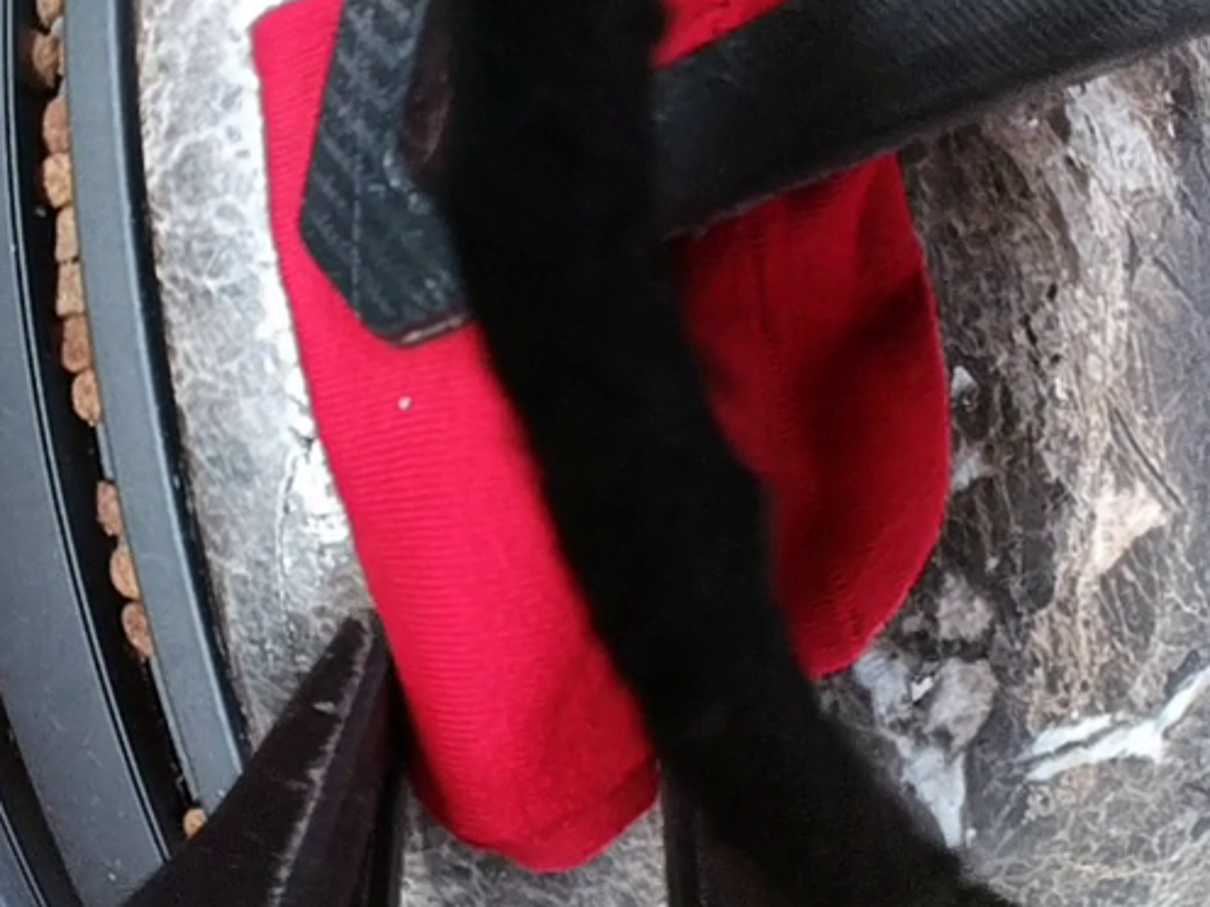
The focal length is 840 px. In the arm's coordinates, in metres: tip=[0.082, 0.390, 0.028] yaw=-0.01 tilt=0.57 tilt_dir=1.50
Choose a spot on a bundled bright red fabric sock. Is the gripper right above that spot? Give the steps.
Bundled bright red fabric sock: at (806, 291)
Spot straight below the gripper: (540, 658)
Gap right in the image ≈ 0.029 m
Gap up in the image ≈ 0.037 m
Image right, in the arm's axes = (cos(yaw), sin(yaw)) = (cos(-0.01), sin(-0.01)) = (1.000, -0.010)
Image up, in the arm's axes = (-sin(yaw), cos(yaw)) = (0.010, 1.000)
Move = gap right × image right + gap up × image up = 0.029 × (1.000, -0.010) + 0.037 × (0.010, 1.000) = (0.029, 0.037) m
Goal = tip + move = (0.082, 0.390) + (0.029, 0.037) = (0.111, 0.427) m
Length of the move = √(0.029² + 0.037²) = 0.047 m
Lined up (within 0.02 m)? 0.047 ≥ 0.02, so no
